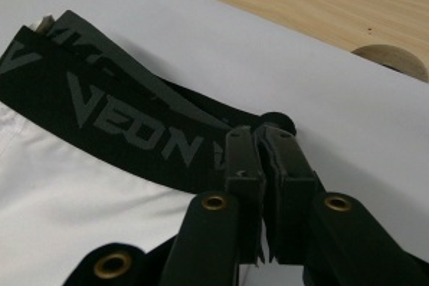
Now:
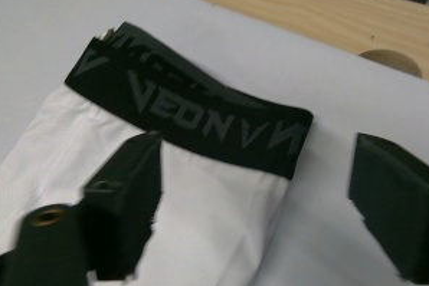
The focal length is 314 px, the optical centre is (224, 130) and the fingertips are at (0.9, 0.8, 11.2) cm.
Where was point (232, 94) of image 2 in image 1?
[201, 112]
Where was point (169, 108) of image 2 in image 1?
[119, 122]
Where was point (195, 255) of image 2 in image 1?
out of view
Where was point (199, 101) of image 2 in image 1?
[158, 116]
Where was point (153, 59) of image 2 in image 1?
[103, 63]
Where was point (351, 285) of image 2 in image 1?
out of view
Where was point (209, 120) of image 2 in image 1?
[171, 139]
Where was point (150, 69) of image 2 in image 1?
[97, 73]
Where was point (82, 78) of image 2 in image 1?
[6, 79]
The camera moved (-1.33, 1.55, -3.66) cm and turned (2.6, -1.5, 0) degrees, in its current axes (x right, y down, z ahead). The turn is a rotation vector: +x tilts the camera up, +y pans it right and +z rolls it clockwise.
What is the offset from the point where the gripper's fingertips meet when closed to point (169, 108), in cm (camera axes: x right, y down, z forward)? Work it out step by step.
Same point in image 1: (119, 122)
Lens distortion: small
Without the rotation = (119, 122) rotated by (-2.6, 1.5, 0) degrees = (128, 136)
Parallax in x = 128 - 169 = -41 px
Pixels from centre = 128 - 224 = -96 px
Depth = (focal length * move right - pixels from centre * move ahead) / parallax = (314 * (-1.33) - (-96) * (-3.66)) / (-41) = (-417.62 - 351.36) / (-41) = -768.98 / (-41) = 18.8 cm
Right of the camera = (x - centre x) * depth / focal length = (169 - 224) * 18.8 / 314 = -3.3 cm
Down from the camera = (y - centre y) * depth / focal length = (108 - 130) * 18.8 / 314 = -1.3 cm
From the fingertips = (right, down, depth) - fingertips = (-3.3, -1.3, 18.8) - (0.9, 0.8, 11.2) = (-4.2, -2.1, 7.6) cm
Between the fingers? no
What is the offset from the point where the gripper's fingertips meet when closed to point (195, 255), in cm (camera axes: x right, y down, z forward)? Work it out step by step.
Same point in image 1: out of view, so can't triangulate
Estimated depth: about 15.8 cm
Right of the camera = (x - centre x) * depth / focal length = (195 - 224) * 15.8 / 314 = -1.5 cm
Down from the camera = (y - centre y) * depth / focal length = (255 - 130) * 15.8 / 314 = 6.3 cm
From the fingertips = (right, down, depth) - fingertips = (-1.5, 6.3, 15.8) - (0.9, 0.8, 11.2) = (-2.4, 5.5, 4.6) cm
Between the fingers? no
